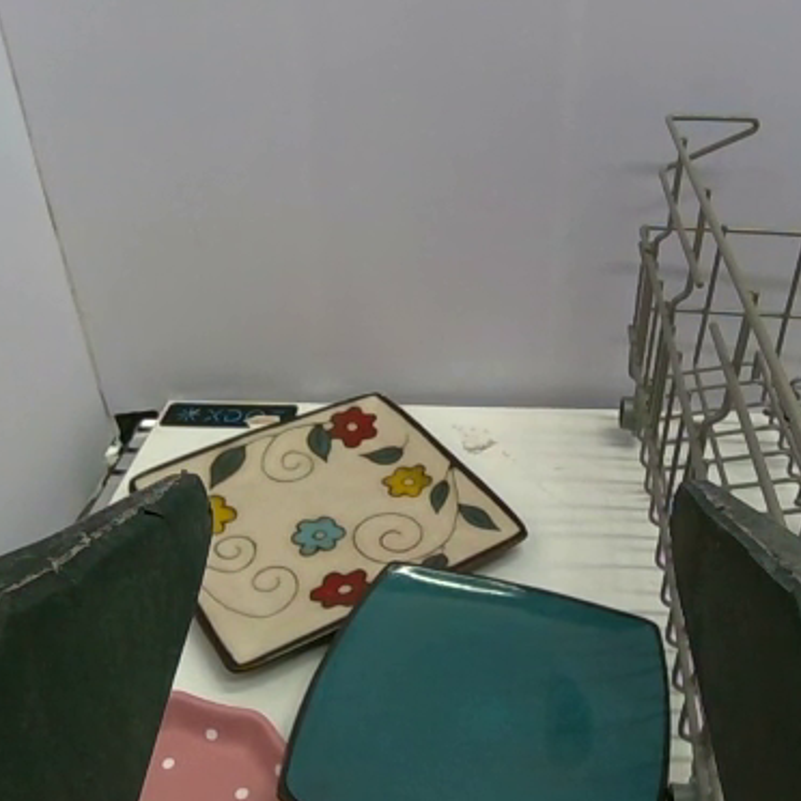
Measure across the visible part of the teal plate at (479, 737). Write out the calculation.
Real size ≈ 18.4 cm
Opposite edges: (311, 690), (664, 779)
Size in pixels = √((664 - 311)² + (779 - 690)²) = 364 px
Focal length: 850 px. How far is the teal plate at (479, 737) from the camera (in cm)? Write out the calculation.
Depth = focal length · real size / size in pixels = 850 · 18.4 / 364 = 43.0 cm
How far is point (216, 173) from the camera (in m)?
0.608
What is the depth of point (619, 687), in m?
0.454
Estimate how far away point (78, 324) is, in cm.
65.9
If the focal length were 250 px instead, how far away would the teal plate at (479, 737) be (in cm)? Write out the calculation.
Depth = focal length · real size / size in pixels = 250 · 18.4 / 364 = 12.6 cm
